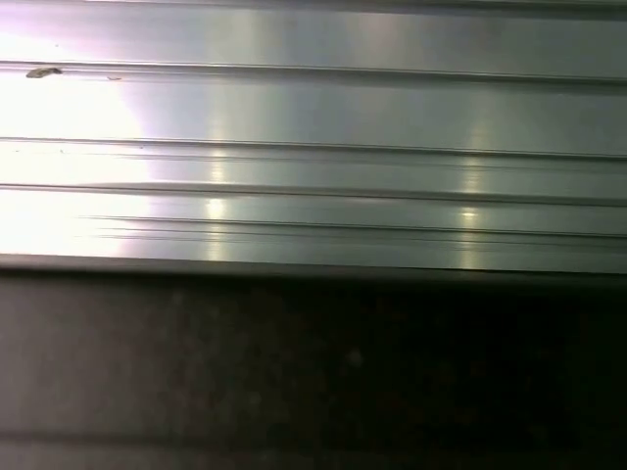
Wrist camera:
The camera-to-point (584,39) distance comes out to 19.5 centimetres.
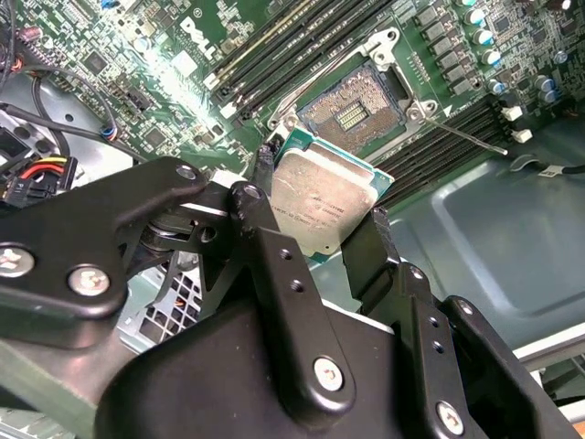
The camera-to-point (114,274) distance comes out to 6.7 centimetres.
